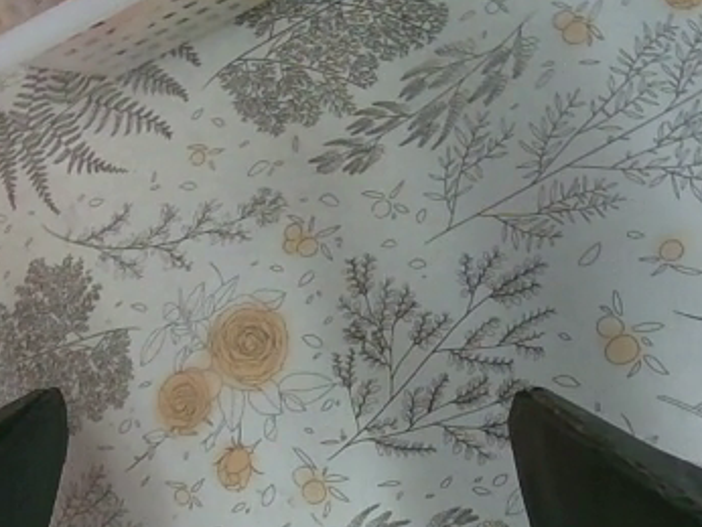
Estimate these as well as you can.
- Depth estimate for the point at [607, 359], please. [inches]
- around 12.4 inches
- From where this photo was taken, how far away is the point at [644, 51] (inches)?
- around 12.9 inches
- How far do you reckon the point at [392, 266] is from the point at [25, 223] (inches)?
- around 7.7 inches
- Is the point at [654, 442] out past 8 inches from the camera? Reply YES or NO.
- YES
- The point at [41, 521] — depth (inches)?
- around 5.1 inches
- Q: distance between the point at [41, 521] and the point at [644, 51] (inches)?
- around 11.4 inches
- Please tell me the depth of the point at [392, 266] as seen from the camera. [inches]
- around 13.5 inches
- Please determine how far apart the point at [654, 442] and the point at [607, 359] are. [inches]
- around 1.4 inches
